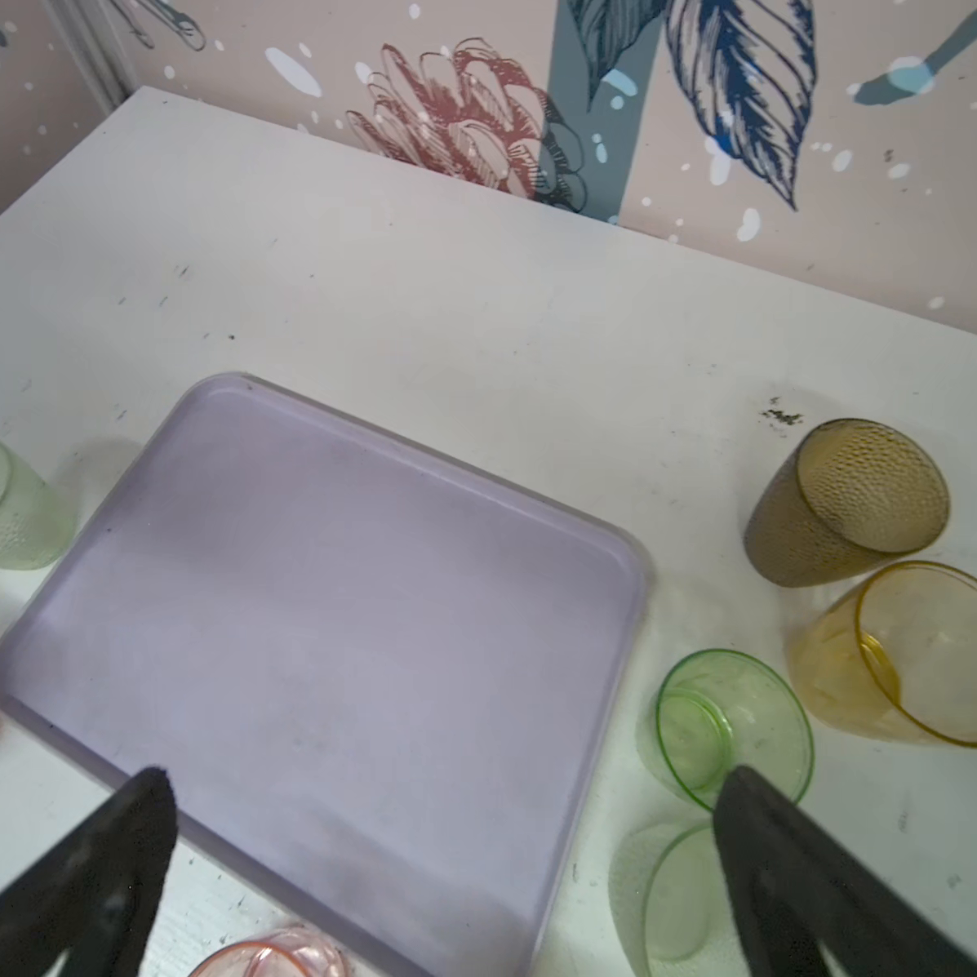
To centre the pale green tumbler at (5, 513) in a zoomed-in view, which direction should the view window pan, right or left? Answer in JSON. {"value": "left"}
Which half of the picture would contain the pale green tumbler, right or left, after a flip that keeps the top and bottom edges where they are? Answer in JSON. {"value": "right"}
